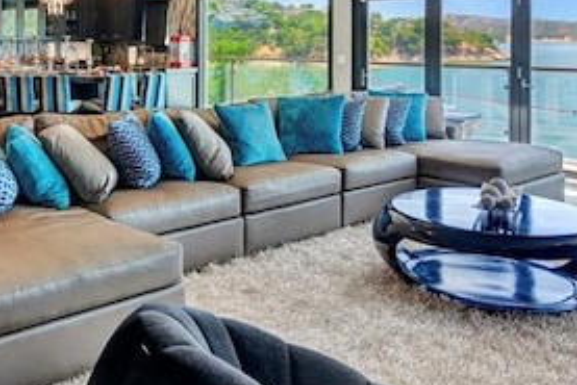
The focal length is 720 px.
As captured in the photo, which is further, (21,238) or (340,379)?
(21,238)

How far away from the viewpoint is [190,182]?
4.45m

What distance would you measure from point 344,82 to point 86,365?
725cm

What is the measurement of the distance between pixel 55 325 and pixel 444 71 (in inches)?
269

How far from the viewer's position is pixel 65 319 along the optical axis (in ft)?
9.06

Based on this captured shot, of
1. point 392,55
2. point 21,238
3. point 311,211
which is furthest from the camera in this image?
point 392,55

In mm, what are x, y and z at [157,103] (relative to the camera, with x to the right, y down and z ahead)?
(-1950, -1328, 10363)

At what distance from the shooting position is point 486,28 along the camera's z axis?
27.2ft

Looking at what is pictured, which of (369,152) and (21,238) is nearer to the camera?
(21,238)

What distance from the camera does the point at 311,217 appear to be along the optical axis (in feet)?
16.4

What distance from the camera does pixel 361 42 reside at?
30.6 ft

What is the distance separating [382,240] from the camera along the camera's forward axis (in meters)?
4.07

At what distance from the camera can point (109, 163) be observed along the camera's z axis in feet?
13.2

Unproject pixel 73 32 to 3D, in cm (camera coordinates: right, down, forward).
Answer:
(-393, -294, 1253)

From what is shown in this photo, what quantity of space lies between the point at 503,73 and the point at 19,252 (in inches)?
260

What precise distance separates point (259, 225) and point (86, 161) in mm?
1273

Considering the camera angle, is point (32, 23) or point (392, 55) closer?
point (392, 55)

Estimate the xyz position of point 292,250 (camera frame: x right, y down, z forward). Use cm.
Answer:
(1, 37, 471)

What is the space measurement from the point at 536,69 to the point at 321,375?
7.01 metres

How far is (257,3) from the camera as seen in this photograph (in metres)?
10.7

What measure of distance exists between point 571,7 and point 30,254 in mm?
6543

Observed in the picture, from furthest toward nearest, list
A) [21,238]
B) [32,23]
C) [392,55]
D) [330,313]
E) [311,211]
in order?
[32,23]
[392,55]
[311,211]
[330,313]
[21,238]

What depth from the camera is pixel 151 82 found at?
10.2m
